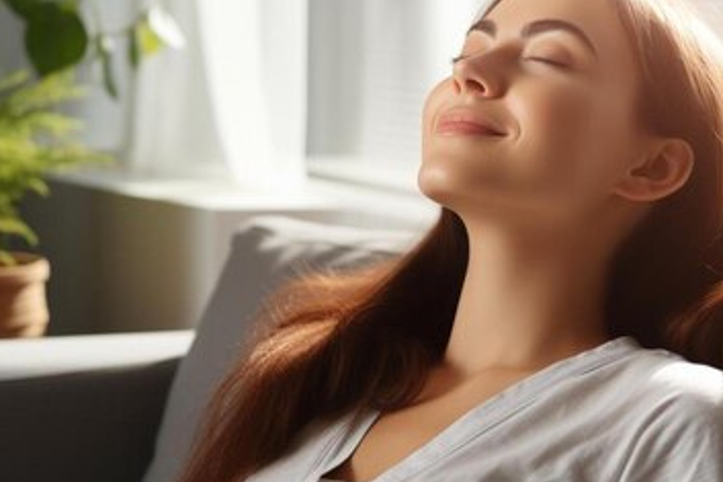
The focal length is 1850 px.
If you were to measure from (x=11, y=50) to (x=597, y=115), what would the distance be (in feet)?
10.2

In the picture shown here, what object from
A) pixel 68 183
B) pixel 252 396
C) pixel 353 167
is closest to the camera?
pixel 252 396

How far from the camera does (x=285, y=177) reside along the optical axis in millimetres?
3413

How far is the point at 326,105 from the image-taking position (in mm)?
3341

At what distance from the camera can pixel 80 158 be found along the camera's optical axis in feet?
11.1

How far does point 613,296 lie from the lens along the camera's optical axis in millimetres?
1524

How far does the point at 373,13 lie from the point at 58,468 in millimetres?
1261

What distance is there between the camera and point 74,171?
4119 millimetres

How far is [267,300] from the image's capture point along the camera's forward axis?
6.64 feet

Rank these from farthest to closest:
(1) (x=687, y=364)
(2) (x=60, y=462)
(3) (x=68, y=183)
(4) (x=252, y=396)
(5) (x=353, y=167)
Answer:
(3) (x=68, y=183) > (5) (x=353, y=167) > (2) (x=60, y=462) > (4) (x=252, y=396) > (1) (x=687, y=364)

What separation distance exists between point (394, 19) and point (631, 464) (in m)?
1.87

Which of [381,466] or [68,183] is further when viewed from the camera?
[68,183]

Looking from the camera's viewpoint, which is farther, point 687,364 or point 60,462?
point 60,462

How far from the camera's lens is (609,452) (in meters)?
1.31

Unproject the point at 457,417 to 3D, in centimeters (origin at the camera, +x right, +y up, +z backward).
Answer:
(8, -14, -145)

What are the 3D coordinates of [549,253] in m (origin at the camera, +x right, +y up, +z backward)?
(0.15, -0.01, -1.49)

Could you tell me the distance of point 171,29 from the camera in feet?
11.9

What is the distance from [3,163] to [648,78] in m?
2.01

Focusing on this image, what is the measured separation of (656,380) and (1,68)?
10.6 feet

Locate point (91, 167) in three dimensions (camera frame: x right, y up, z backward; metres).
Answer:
(-0.61, 0.17, -4.17)

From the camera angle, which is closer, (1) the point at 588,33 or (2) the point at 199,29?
(1) the point at 588,33

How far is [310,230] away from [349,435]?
2.22 ft

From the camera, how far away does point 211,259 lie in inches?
127
